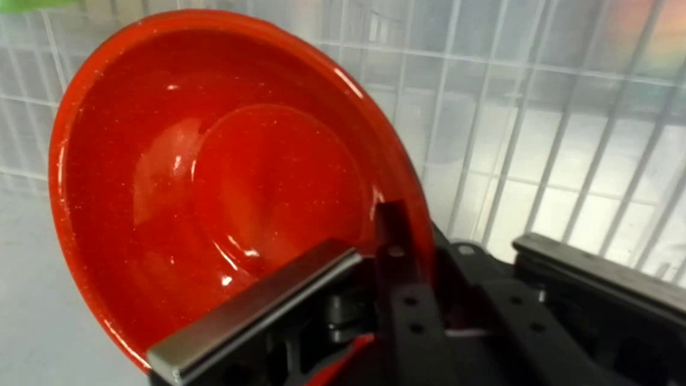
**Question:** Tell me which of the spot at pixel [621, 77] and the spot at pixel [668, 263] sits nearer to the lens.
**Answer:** the spot at pixel [621, 77]

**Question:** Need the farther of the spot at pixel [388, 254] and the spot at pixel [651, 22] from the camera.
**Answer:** the spot at pixel [651, 22]

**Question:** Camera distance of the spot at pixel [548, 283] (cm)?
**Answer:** about 11.6cm

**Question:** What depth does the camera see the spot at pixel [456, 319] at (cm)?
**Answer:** about 12.2cm

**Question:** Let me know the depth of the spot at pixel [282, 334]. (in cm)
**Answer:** about 9.9cm

